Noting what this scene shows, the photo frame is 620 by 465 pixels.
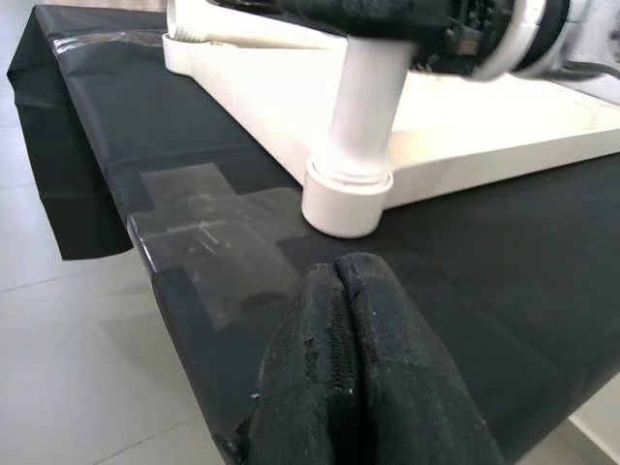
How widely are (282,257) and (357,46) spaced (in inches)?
4.71

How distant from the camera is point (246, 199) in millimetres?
272

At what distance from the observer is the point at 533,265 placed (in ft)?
0.88

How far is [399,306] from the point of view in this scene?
0.234ft

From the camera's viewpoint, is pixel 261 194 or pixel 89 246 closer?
pixel 261 194

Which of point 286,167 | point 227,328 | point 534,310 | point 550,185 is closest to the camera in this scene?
point 227,328

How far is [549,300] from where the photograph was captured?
0.792 ft

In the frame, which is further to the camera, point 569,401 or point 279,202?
point 279,202

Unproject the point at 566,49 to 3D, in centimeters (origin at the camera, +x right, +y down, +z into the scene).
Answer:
(12.1, -9.0, 19.1)

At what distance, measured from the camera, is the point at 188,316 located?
0.19 metres

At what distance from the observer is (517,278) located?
253 millimetres

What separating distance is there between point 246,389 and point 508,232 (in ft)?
0.74

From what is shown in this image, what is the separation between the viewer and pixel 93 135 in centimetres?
31.2

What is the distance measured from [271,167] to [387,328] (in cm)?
26.0

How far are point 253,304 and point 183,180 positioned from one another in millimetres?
124

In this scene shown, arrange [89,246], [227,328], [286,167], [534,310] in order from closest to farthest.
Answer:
[227,328] → [534,310] → [286,167] → [89,246]

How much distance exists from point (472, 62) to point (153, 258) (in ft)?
0.63

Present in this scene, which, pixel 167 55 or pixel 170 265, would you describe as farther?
pixel 167 55

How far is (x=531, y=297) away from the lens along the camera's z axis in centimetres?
24.0

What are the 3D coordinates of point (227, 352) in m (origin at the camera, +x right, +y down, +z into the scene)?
(-0.040, 0.052, 0.176)

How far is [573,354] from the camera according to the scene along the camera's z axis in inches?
8.37

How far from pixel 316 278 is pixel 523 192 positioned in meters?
0.33

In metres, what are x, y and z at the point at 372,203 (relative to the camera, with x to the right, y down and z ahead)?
(0.034, -0.019, 0.241)
